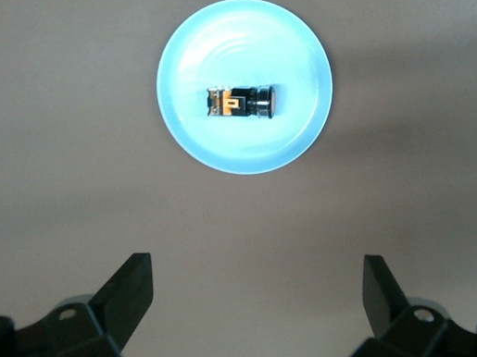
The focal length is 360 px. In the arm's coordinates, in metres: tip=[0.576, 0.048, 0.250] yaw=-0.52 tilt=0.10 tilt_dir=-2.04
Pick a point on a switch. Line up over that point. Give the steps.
Switch: pixel (240, 102)
Where the gripper would land: (269, 152)
Error right in the image: about -0.028 m
Error up in the image: about 0.060 m
Image right, in the arm's axes = (cos(yaw), sin(yaw)) = (cos(-0.52), sin(-0.52)) = (0.868, -0.497)
Image up, in the arm's axes = (-sin(yaw), cos(yaw)) = (0.497, 0.868)
Move = error right * image right + error up * image up = -0.028 * (0.868, -0.497) + 0.060 * (0.497, 0.868) = (0.006, 0.066) m
Target = tip + move = (0.576, 0.048) + (0.006, 0.066) = (0.582, 0.114) m
Distance to move = sqrt(0.006^2 + 0.066^2) = 0.066 m
Lined up before moving (within 0.02 m)? 0.066 >= 0.02, so no
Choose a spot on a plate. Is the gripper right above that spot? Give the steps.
Plate: pixel (249, 30)
Where the gripper would land: (269, 152)
Error right in the image: about -0.018 m
Error up in the image: about 0.134 m
Image right, in the arm's axes = (cos(yaw), sin(yaw)) = (cos(-0.52), sin(-0.52)) = (0.868, -0.497)
Image up, in the arm's axes = (-sin(yaw), cos(yaw)) = (0.497, 0.868)
Move = error right * image right + error up * image up = -0.018 * (0.868, -0.497) + 0.134 * (0.497, 0.868) = (0.051, 0.125) m
Target = tip + move = (0.576, 0.048) + (0.051, 0.125) = (0.627, 0.173) m
Distance to move = sqrt(0.051^2 + 0.125^2) = 0.135 m
Lined up (within 0.02 m)? 0.135 >= 0.02, so no
